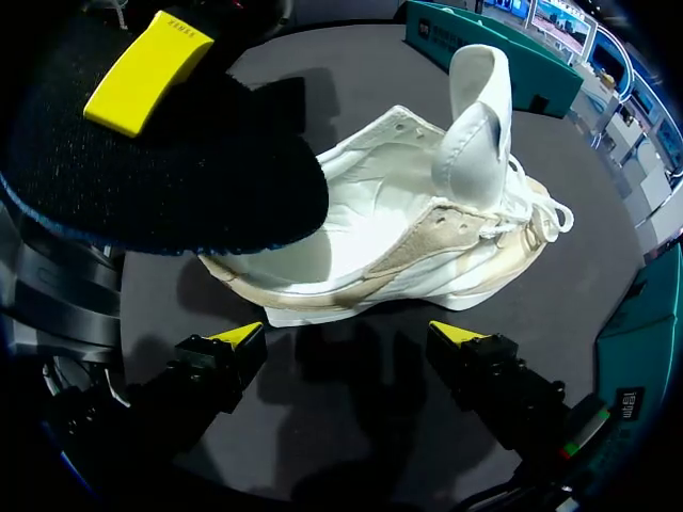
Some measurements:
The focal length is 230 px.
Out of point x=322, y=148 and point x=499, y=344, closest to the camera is point x=499, y=344.
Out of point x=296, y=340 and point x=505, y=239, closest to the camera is point x=505, y=239.
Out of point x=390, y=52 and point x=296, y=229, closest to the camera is point x=296, y=229.
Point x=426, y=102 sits 28.0 cm from the camera.
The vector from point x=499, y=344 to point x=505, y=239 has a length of 8.2 cm.
